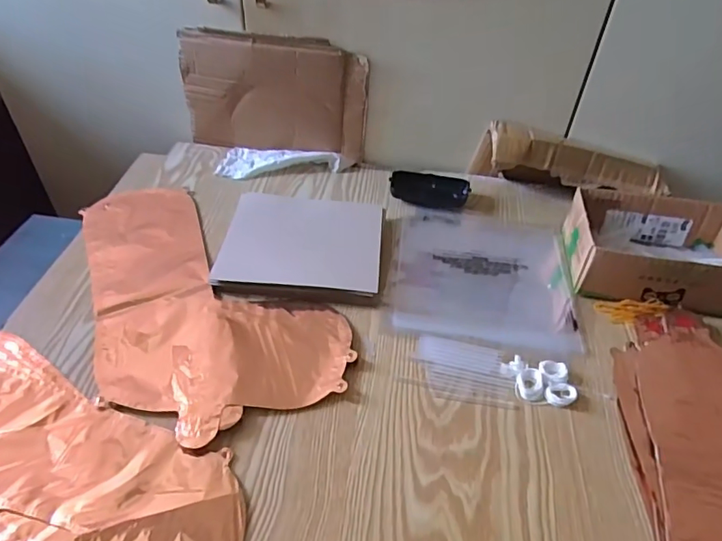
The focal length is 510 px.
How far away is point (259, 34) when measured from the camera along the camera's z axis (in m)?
0.71

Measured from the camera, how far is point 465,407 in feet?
1.64

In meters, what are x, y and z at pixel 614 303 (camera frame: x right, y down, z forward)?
(0.294, 0.038, 0.617)

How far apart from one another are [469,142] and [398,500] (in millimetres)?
556

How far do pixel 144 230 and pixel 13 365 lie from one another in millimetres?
241

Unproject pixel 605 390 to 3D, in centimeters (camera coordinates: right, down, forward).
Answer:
(24.0, 11.9, 52.3)

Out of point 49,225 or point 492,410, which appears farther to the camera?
point 49,225

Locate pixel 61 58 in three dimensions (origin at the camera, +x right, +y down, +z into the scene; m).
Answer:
(-0.558, -0.396, 0.914)

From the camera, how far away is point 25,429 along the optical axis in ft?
1.48

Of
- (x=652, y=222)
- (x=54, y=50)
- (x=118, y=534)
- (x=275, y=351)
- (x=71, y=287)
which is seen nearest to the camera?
(x=118, y=534)

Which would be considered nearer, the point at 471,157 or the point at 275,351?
the point at 275,351

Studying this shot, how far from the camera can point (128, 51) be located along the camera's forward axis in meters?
0.95

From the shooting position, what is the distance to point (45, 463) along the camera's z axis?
432mm

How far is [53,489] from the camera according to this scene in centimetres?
41.7

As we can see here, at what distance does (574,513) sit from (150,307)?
18.30 inches

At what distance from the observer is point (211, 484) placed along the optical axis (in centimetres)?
42.8

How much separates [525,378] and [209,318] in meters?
0.34

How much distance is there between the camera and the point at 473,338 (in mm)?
561

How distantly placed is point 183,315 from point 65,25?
67.1cm

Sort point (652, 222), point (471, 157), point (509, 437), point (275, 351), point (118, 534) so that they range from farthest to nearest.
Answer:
point (471, 157) > point (652, 222) > point (275, 351) > point (509, 437) > point (118, 534)

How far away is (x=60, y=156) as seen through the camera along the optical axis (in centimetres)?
99.5

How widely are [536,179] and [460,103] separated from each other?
16.3 cm

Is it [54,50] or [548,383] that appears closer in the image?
[548,383]
